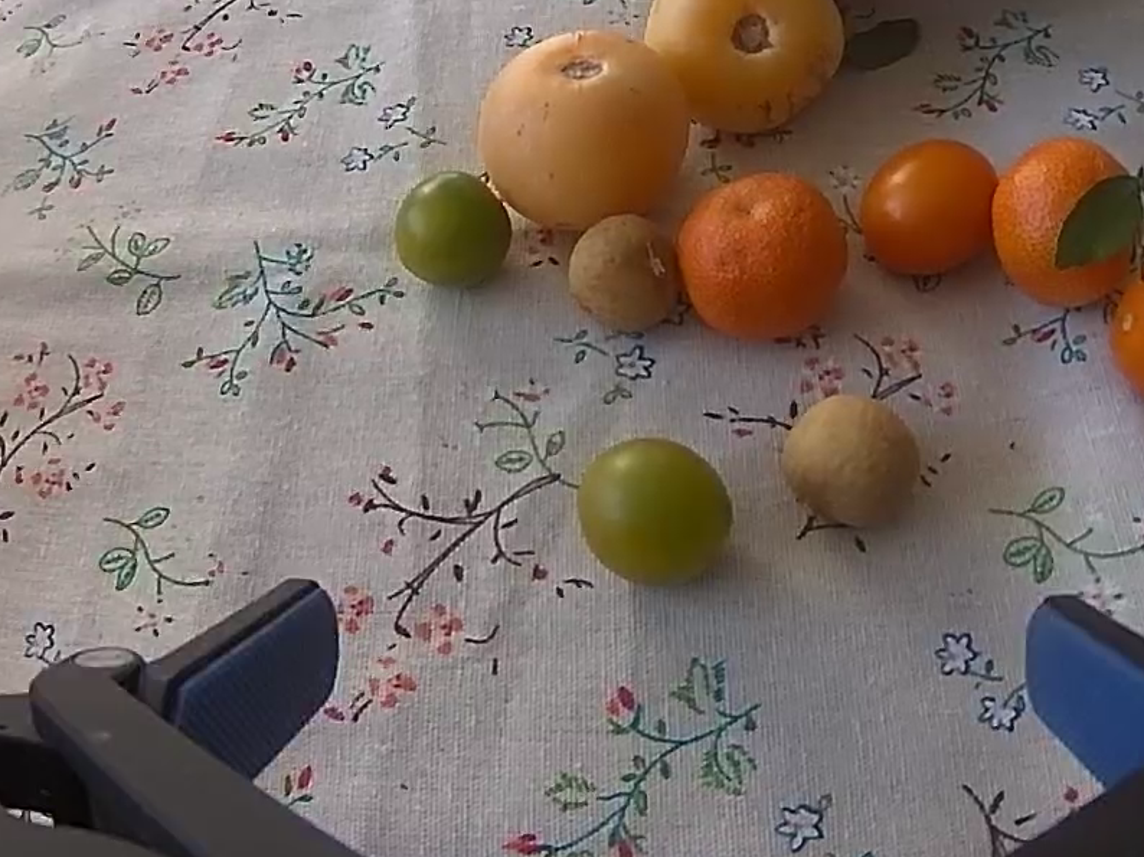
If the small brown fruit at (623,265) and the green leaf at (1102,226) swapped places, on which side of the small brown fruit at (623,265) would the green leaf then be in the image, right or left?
Left.
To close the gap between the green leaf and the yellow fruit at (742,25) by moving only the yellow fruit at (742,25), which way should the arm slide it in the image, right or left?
Right.
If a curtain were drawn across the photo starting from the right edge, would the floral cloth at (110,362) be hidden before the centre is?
No.
